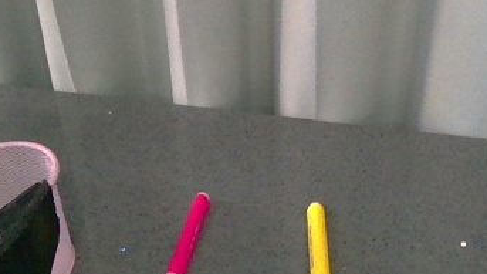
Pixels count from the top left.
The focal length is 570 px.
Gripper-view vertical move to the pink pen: Down
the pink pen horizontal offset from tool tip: 5 cm left
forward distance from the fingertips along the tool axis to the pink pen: 24 cm
